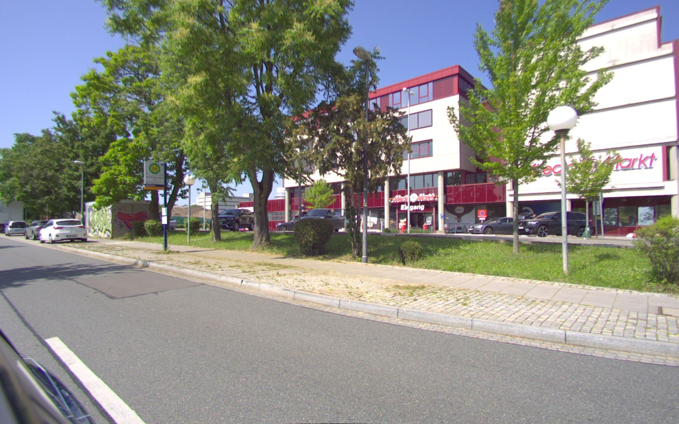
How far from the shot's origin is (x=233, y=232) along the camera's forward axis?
2539cm

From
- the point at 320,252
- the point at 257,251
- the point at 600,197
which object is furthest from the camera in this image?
the point at 600,197

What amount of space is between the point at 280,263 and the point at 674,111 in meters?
34.9

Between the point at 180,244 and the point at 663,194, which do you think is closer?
the point at 180,244

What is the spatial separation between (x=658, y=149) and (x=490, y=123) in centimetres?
3022

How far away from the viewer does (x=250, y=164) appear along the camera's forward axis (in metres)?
12.2

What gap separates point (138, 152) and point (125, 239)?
21.8 feet

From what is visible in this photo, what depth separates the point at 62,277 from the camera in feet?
29.3

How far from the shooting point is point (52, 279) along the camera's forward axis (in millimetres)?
8724

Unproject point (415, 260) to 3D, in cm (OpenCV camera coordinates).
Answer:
(225, 135, 976)

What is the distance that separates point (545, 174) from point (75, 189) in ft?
127

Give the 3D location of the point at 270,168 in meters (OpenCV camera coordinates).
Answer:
(-2.17, -1.40, 11.92)

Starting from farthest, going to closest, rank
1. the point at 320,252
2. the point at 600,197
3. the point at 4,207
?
1. the point at 4,207
2. the point at 600,197
3. the point at 320,252

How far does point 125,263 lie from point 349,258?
741cm

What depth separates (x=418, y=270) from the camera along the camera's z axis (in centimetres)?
851

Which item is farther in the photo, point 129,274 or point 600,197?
point 600,197

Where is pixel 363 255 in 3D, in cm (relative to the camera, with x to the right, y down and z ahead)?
(90, 137, 1095)

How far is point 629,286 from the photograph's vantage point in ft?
21.4

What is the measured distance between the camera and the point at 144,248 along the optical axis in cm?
1717

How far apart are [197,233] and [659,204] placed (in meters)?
36.5

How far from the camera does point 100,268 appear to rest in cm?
1055

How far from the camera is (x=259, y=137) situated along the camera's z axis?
484 inches

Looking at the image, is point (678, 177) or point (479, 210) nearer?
point (678, 177)
